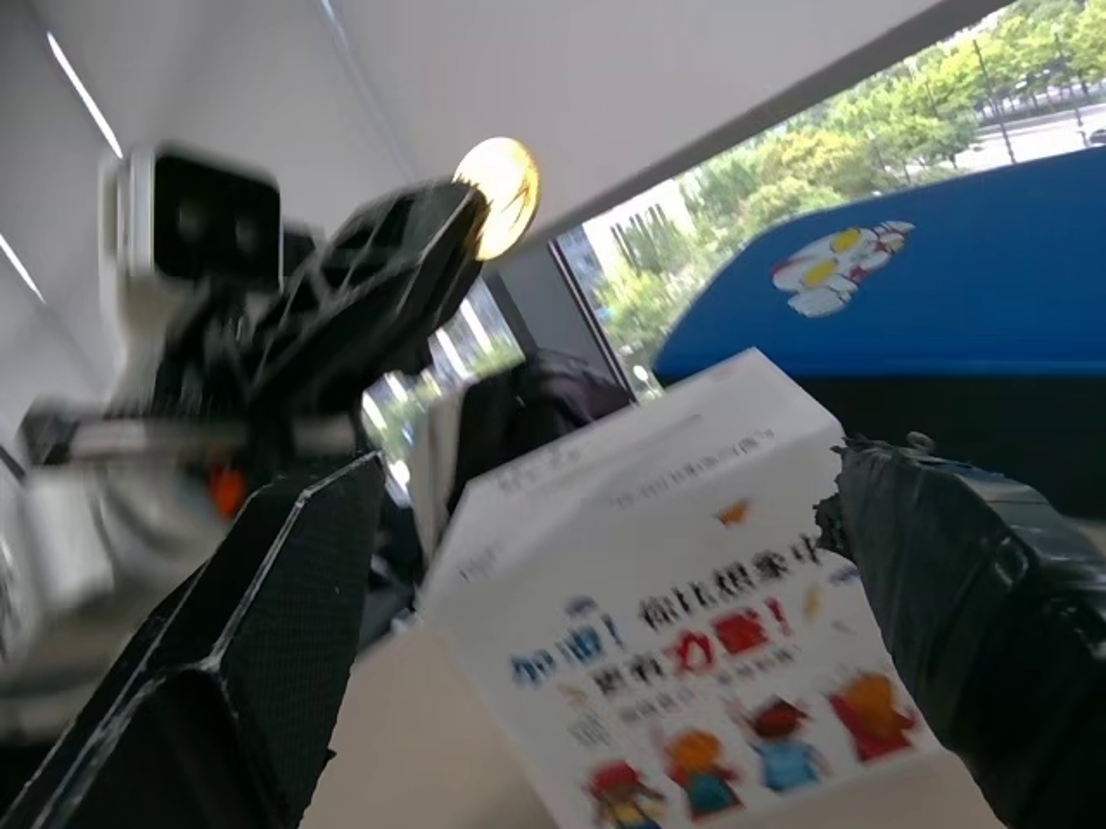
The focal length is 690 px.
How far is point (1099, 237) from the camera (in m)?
0.303
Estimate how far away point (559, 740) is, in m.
0.268
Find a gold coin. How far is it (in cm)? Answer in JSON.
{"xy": [502, 168], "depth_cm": 13.2}
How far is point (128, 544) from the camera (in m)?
0.176
